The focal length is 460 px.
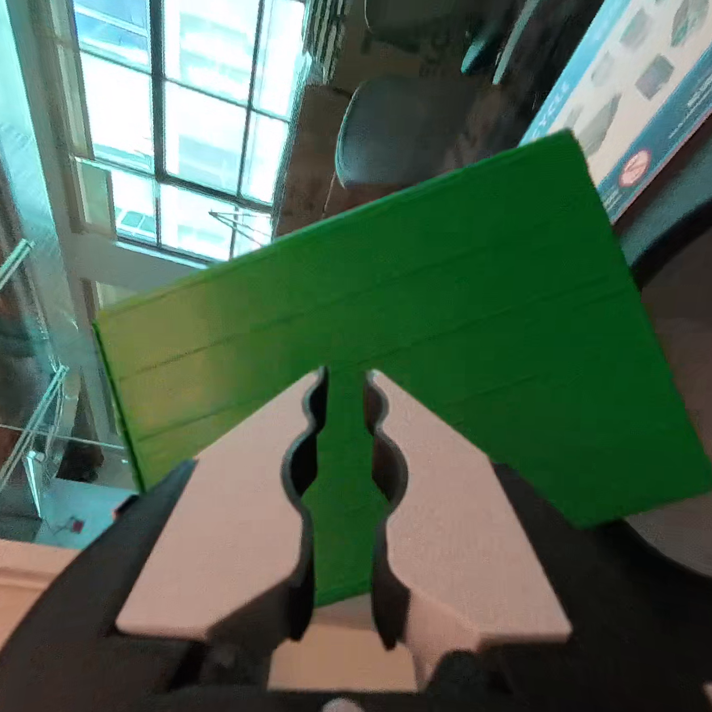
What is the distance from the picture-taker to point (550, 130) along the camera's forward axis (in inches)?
18.73

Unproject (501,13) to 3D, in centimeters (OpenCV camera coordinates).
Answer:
(39.4, -91.5, 139.5)

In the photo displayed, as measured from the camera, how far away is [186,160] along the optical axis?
12.896 feet

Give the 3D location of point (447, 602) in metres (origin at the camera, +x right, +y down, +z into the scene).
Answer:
(0.014, 0.037, 0.063)

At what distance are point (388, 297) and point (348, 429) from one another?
59 millimetres

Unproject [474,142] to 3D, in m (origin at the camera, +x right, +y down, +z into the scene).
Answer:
(0.163, -0.286, 0.681)

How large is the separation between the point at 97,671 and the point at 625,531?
1.000 feet

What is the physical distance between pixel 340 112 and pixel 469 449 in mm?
3088

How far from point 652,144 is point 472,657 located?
1.262ft

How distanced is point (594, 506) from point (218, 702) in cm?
17.2

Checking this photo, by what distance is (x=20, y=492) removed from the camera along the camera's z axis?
375.7 centimetres

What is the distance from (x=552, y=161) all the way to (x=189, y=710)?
21.6 cm

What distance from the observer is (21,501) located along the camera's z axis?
376.7 cm

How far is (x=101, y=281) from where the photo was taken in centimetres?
457.0

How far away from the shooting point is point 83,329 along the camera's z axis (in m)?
4.61

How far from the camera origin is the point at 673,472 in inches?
6.87

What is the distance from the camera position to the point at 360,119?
45.15 inches

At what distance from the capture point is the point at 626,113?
0.38 m
